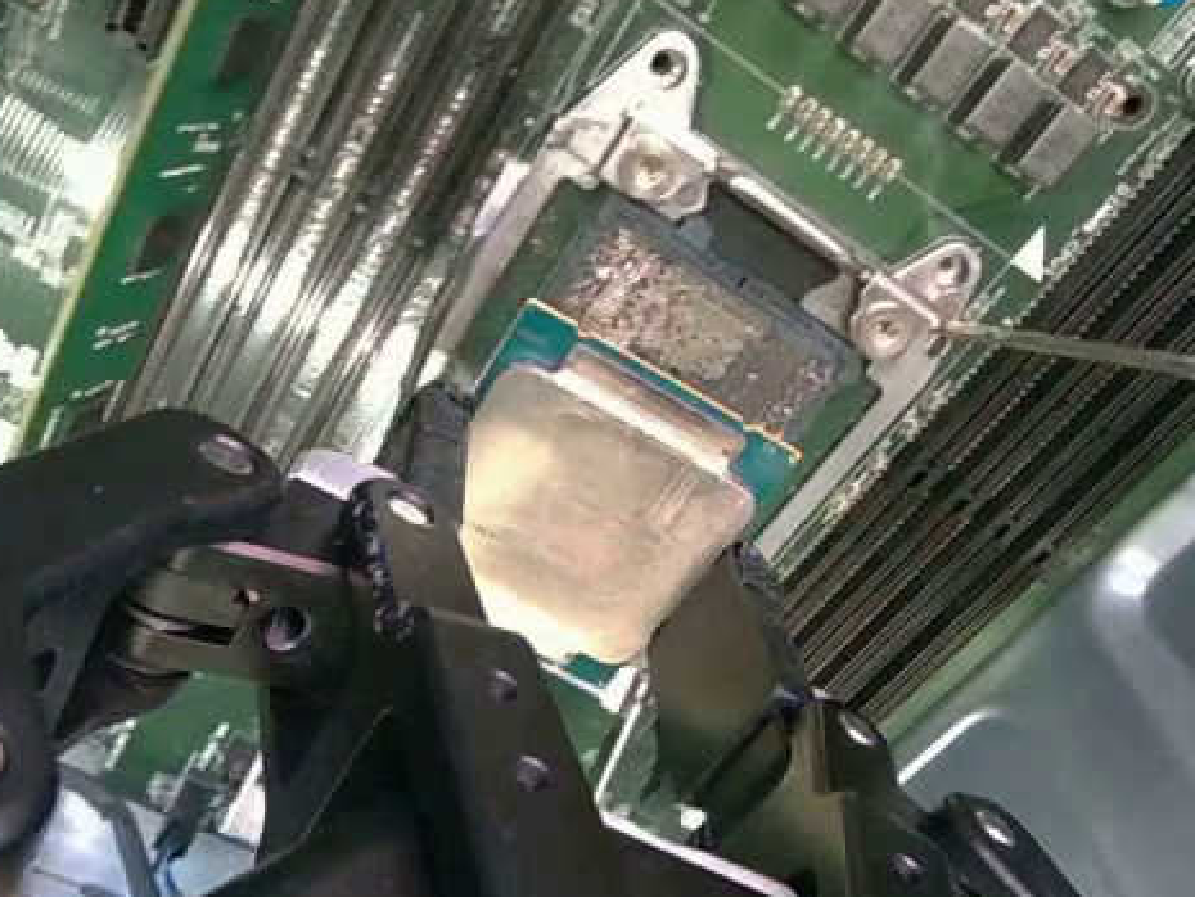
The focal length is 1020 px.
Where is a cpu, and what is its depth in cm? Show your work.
Pixel: (607, 497)
Opposite edges: (468, 430), (703, 573)
Apparent size = sqrt((703 - 468)^2 + (573 - 430)^2) = 275 px
True size: about 4.1 cm
Distance = focal length * true size / apparent size = 1020 * 4.1 / 275 = 15.2 cm
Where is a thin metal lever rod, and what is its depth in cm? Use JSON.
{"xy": [1160, 355], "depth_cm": 16.4}
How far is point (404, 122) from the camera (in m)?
0.152
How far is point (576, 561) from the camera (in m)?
0.151
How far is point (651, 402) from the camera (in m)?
0.140
